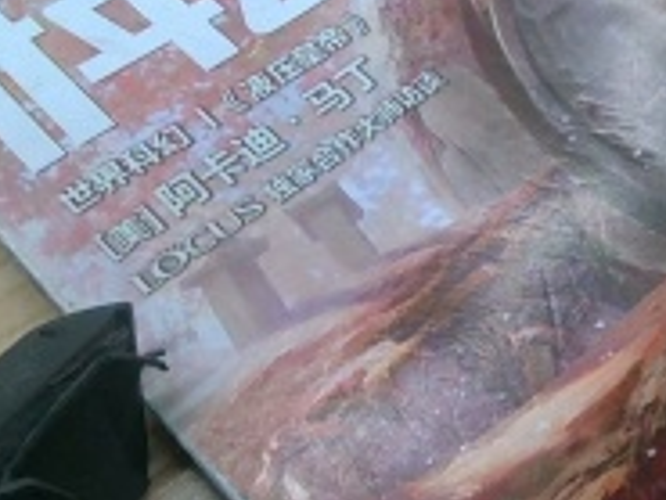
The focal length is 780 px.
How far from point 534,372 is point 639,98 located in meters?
0.055

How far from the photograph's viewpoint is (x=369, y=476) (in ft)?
0.316

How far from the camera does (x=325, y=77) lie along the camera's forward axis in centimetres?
13.1

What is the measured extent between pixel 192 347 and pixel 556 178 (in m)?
0.061

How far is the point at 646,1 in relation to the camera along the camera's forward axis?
0.466 feet

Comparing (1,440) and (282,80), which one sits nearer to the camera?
(1,440)

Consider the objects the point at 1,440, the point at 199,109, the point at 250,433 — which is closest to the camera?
the point at 1,440

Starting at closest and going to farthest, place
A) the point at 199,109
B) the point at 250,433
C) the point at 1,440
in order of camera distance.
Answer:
the point at 1,440 → the point at 250,433 → the point at 199,109

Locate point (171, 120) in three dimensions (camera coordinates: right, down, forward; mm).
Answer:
(-25, -20, 125)

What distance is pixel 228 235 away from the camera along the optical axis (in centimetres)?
11.4

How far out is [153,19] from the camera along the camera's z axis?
13.6 centimetres

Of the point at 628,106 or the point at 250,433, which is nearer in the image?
the point at 250,433

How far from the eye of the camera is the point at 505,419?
101 mm

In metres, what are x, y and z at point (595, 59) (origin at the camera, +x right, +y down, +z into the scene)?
(0.046, -0.033, 0.135)

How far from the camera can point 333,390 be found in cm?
10.2

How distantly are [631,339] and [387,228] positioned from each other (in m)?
0.039

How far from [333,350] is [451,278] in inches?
0.81

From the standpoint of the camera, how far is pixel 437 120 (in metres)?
0.127

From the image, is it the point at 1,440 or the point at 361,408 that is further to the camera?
the point at 361,408

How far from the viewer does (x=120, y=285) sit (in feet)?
0.360

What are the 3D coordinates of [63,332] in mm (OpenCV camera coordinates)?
(-28, 9, 83)

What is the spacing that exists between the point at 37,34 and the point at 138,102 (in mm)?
23
